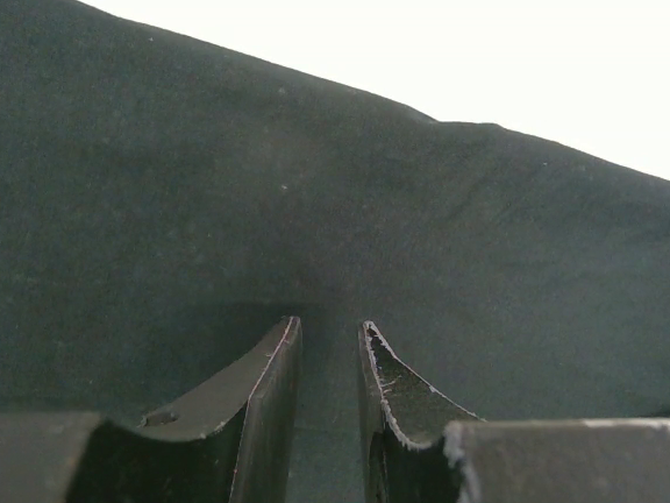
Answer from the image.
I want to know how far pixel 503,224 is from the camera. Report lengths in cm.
around 19.9 cm
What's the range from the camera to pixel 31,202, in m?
around 0.149 m
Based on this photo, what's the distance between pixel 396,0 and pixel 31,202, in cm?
around 14.8 cm
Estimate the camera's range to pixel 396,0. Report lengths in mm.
around 174 mm
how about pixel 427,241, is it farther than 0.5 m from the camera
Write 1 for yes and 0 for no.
0
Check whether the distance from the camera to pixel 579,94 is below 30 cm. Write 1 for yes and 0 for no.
1
